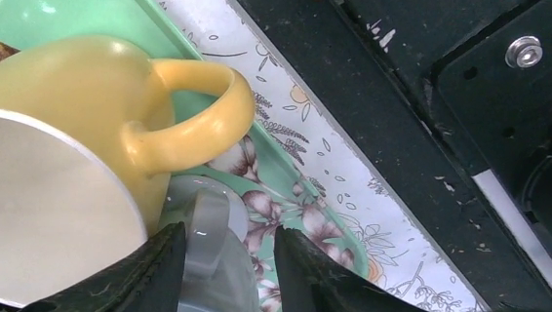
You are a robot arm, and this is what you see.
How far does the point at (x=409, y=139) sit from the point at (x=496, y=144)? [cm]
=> Around 4.4 cm.
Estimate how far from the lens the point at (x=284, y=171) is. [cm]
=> Around 23.4 cm.
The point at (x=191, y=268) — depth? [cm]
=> Around 15.5 cm.
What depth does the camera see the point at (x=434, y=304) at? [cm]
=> Around 30.1 cm.
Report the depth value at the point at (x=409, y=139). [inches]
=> Around 9.9 in.
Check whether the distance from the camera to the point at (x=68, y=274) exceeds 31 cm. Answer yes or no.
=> No.
